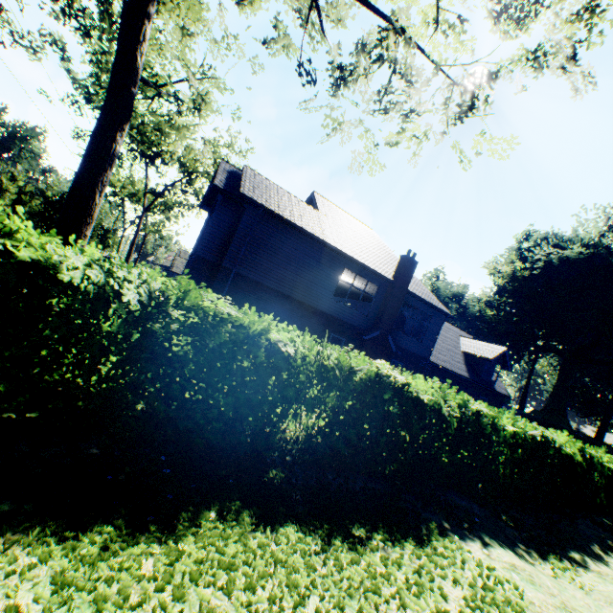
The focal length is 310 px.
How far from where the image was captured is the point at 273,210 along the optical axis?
49.2 ft

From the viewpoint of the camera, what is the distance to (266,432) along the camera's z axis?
20.4ft

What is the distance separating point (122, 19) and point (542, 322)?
5488cm

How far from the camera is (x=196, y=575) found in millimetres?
2801

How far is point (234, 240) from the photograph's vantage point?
14.6m

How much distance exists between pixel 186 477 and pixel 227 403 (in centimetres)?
125

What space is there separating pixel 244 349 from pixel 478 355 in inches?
967

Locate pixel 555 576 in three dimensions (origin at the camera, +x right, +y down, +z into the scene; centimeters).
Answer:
(501, 543, 618)

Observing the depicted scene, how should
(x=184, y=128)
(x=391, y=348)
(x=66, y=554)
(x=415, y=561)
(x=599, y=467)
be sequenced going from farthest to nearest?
(x=391, y=348), (x=599, y=467), (x=184, y=128), (x=415, y=561), (x=66, y=554)

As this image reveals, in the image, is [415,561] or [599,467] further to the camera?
[599,467]

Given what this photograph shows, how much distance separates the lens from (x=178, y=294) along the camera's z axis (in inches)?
192

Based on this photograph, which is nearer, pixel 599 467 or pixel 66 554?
pixel 66 554

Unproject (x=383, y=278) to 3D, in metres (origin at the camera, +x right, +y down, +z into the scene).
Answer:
(4.58, -1.68, 18.19)

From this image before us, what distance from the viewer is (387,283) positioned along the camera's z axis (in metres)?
18.9

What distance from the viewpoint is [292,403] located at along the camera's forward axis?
6191 millimetres

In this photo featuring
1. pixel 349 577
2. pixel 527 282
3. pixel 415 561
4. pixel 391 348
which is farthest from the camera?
pixel 527 282

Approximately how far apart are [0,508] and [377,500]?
5428 millimetres

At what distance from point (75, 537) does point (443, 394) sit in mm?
8121

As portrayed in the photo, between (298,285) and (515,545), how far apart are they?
41.1 feet

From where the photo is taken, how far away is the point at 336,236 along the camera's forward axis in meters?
18.0

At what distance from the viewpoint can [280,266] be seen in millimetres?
15734

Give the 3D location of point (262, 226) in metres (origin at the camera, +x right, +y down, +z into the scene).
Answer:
(-2.15, -3.94, 15.10)

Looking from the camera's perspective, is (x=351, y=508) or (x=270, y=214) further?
(x=270, y=214)
